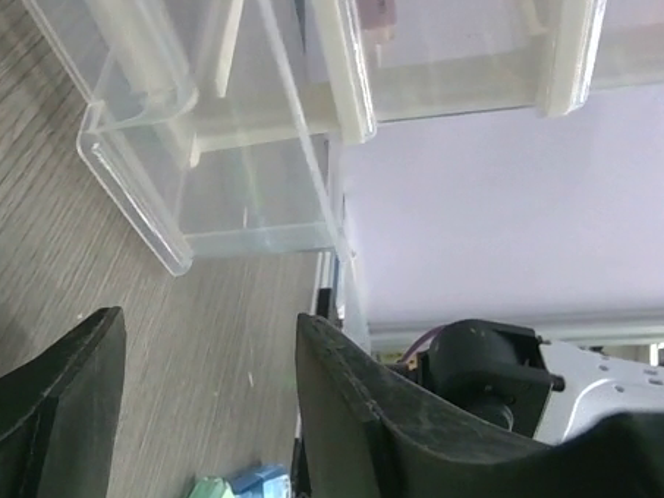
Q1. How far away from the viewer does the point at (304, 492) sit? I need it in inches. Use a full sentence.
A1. The camera sees the point at (304, 492) at a depth of 15.2 inches.

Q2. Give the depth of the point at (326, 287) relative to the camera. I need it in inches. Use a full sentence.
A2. In this image, the depth of the point at (326, 287) is roughly 21.2 inches.

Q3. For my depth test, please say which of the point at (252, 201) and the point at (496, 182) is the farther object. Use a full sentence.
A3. Of the two, the point at (252, 201) and the point at (496, 182), the farther is the point at (496, 182).

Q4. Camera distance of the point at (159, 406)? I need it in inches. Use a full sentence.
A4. Along the camera's viewing axis, the point at (159, 406) is 8.2 inches out.

